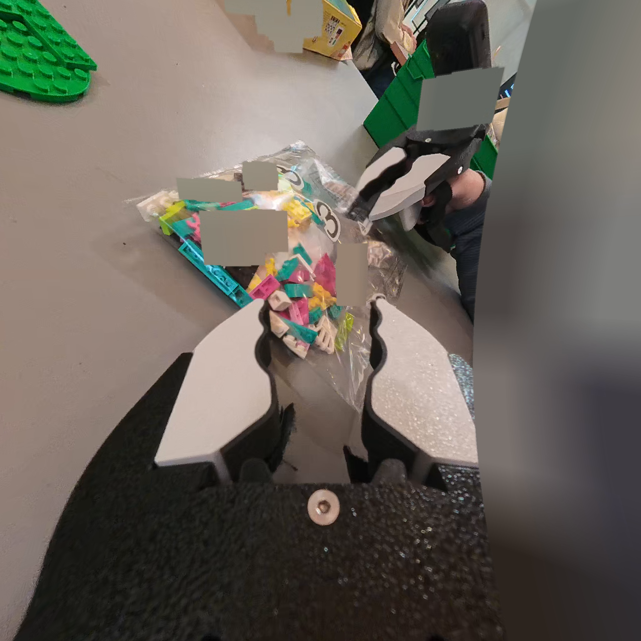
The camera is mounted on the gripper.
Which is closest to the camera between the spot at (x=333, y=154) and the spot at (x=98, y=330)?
spot at (x=98, y=330)
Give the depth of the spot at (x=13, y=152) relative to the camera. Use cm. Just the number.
11.0
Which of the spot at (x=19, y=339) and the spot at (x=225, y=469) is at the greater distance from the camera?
spot at (x=19, y=339)
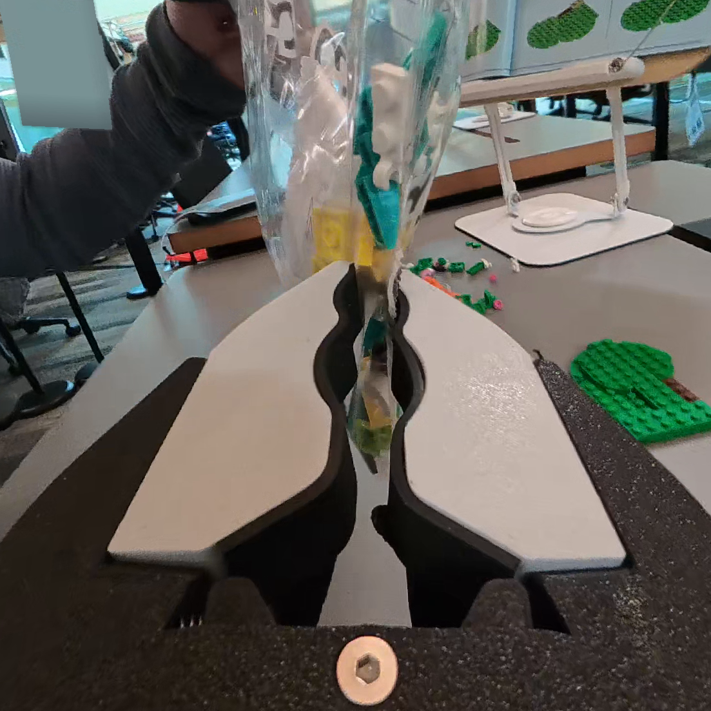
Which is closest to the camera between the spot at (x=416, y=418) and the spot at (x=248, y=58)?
spot at (x=416, y=418)
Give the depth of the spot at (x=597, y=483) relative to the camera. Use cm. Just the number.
7.3
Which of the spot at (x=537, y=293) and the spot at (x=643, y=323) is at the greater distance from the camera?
spot at (x=537, y=293)
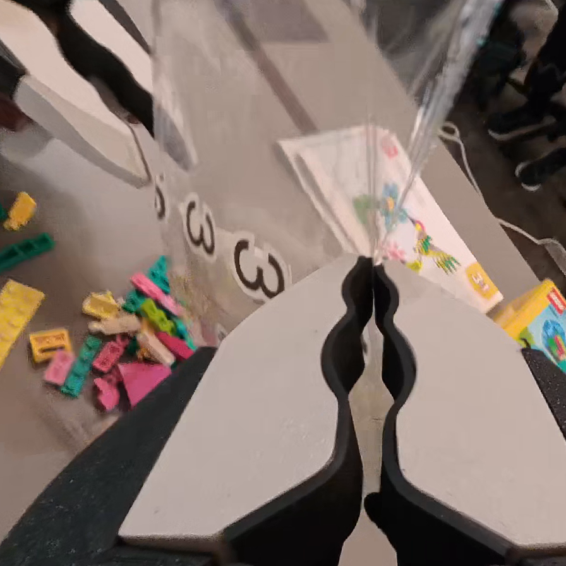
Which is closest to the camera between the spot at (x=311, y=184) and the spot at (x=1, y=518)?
spot at (x=311, y=184)
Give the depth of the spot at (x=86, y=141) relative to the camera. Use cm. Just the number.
23.2
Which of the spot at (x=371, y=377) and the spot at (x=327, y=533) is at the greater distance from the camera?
spot at (x=371, y=377)
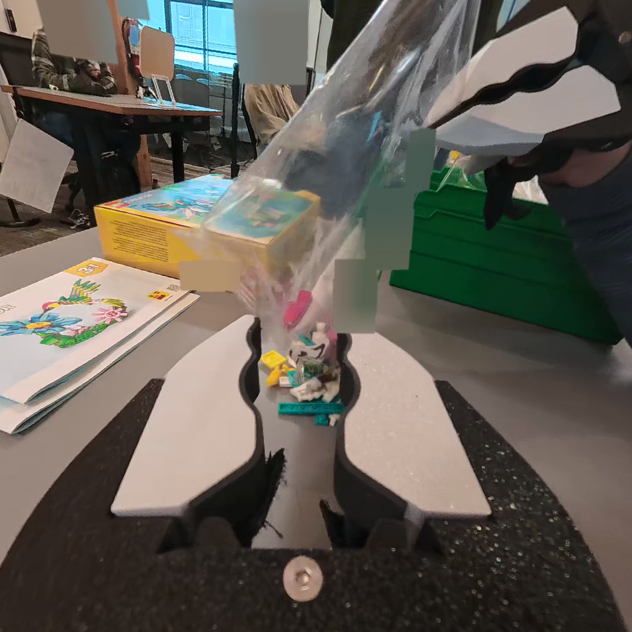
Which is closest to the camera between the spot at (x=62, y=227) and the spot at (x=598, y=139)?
spot at (x=598, y=139)
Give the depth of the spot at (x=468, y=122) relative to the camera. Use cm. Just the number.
18.6
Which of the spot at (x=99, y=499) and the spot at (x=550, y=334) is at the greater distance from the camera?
spot at (x=550, y=334)
